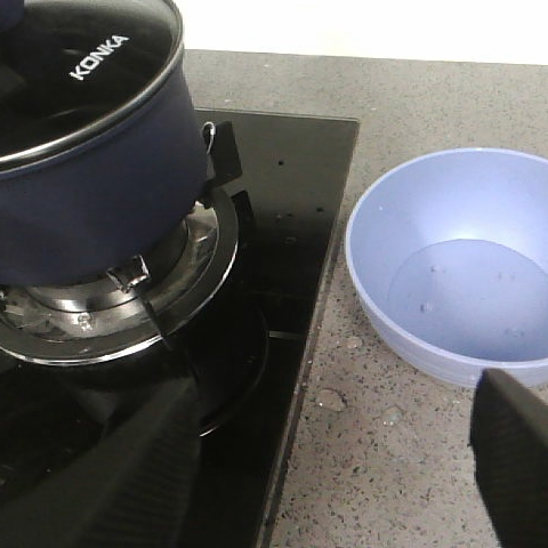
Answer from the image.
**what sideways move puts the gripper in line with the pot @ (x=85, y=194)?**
left: 11.5 centimetres

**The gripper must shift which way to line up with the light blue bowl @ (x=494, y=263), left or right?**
right

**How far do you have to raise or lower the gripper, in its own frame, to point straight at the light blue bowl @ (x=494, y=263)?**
down: 5.7 centimetres

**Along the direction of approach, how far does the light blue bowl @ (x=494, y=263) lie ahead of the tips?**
23.9 centimetres

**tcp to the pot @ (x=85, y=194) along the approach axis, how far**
15.6 centimetres

